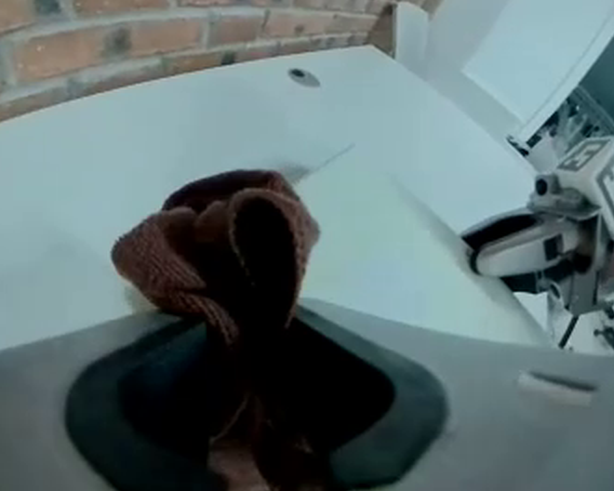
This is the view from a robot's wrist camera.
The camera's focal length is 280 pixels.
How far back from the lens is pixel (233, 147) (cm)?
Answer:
Estimated at 27.3 cm.
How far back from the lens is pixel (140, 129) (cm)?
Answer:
Estimated at 22.8 cm.
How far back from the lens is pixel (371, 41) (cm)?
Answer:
Estimated at 73.8 cm.
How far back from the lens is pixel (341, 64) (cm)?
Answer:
Estimated at 51.9 cm.
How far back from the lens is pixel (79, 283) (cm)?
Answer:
Estimated at 15.6 cm.
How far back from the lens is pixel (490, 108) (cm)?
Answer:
Estimated at 111.9 cm.
